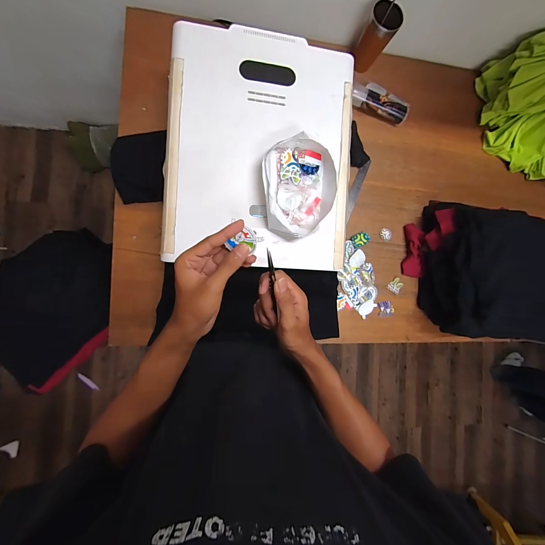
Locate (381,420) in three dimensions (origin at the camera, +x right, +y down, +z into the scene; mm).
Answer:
(683, 927, 1628)

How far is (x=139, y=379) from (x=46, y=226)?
5.135 feet

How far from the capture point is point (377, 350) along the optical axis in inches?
63.57

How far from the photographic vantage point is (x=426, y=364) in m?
1.68

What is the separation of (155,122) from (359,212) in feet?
2.03

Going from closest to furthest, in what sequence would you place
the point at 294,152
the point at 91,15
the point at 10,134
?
1. the point at 294,152
2. the point at 10,134
3. the point at 91,15

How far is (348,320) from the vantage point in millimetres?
767

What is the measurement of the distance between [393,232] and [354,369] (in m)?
1.08

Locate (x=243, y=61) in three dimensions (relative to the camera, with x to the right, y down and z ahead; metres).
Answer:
(-0.062, -0.453, 0.557)

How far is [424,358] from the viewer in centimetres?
167.1

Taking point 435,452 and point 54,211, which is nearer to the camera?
point 54,211

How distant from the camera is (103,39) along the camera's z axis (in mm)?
1581

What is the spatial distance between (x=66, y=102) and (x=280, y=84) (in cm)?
166.5

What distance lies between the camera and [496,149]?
0.83m

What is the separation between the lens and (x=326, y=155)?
0.55 m

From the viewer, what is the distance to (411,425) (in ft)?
5.42

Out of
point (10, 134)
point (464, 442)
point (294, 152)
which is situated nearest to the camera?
point (294, 152)

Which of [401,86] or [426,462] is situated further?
[426,462]

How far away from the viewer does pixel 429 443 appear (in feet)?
5.54

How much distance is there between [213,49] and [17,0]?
1589mm

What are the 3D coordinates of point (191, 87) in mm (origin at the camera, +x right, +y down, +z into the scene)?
(-169, -386, 543)

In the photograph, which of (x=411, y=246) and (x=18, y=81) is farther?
(x=18, y=81)

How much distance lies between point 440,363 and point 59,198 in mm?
2491
